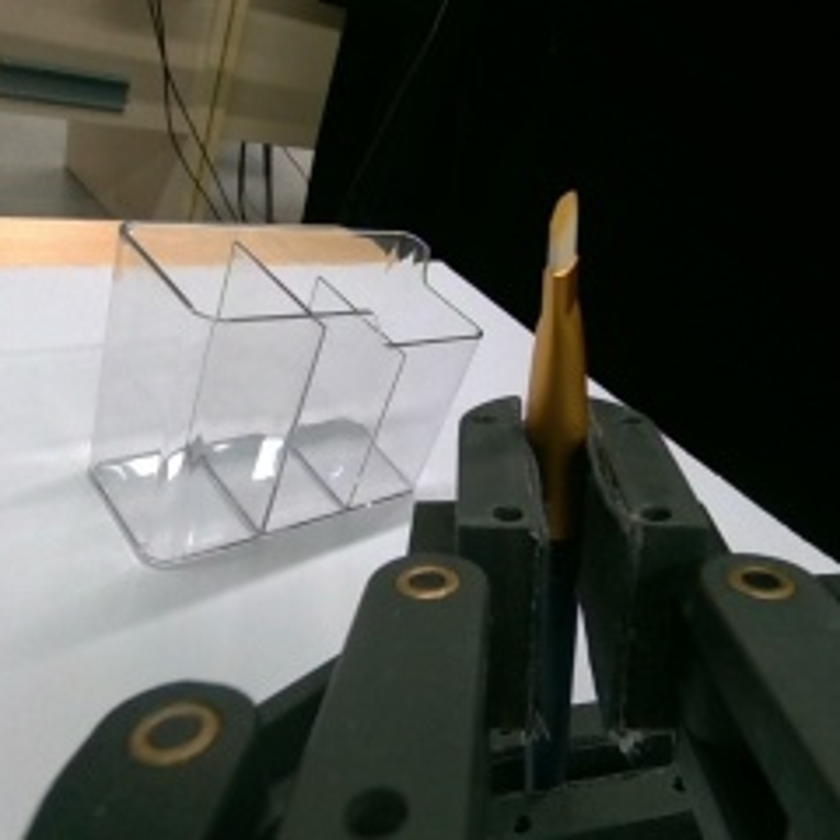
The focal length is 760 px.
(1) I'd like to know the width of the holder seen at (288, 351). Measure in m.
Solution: 0.131 m.
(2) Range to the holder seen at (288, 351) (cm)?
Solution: 23.9 cm.
